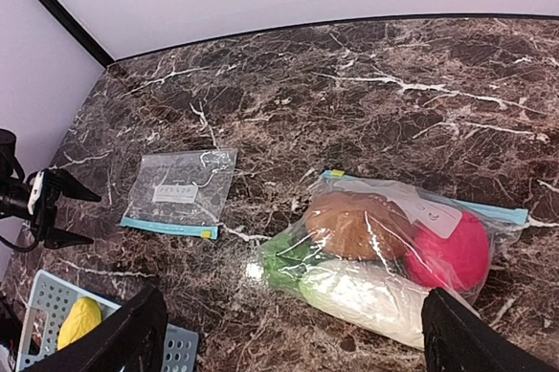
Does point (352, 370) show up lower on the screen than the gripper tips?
Yes.

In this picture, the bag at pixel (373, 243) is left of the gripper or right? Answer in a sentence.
To bring the tool in line with the bag at pixel (373, 243), nudge it right.

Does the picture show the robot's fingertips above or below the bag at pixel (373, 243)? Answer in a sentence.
The robot's fingertips appear below the bag at pixel (373, 243) in the picture.

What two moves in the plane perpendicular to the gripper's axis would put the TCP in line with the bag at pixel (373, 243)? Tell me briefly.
Shift 0.058 m to the right and 0.076 m down.

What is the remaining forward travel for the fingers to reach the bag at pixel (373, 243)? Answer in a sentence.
The forward offset of the bag at pixel (373, 243) from the gripper's fingertips along the tool axis is 0.112 m.

